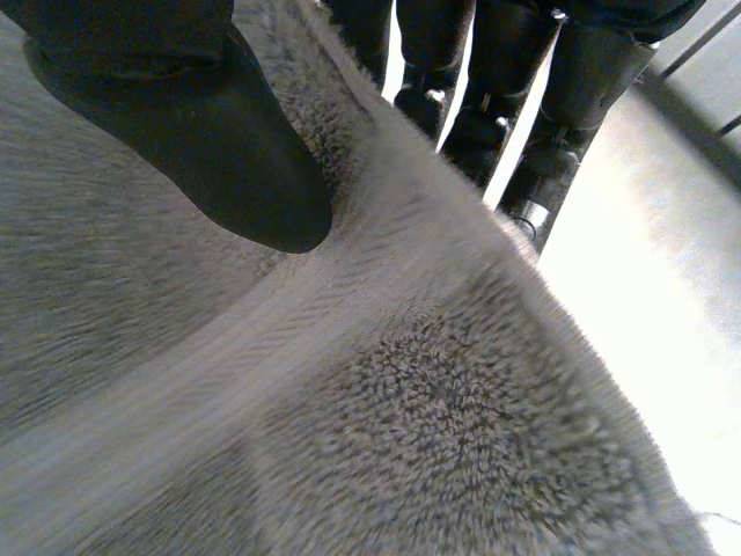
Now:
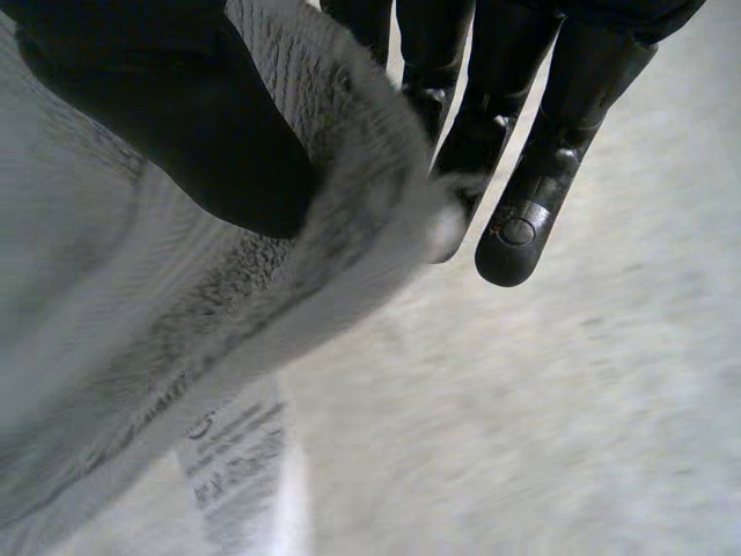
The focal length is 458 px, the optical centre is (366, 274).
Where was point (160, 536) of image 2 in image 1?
out of view
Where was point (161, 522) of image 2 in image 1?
out of view
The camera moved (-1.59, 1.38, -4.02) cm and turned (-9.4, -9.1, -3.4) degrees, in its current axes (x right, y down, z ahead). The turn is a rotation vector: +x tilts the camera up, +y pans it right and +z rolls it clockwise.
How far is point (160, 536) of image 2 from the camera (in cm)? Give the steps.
Same point in image 1: out of view, so can't triangulate
Estimated depth ~ 50.7 cm
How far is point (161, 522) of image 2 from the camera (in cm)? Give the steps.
Same point in image 1: out of view, so can't triangulate
Estimated depth ~ 51.0 cm
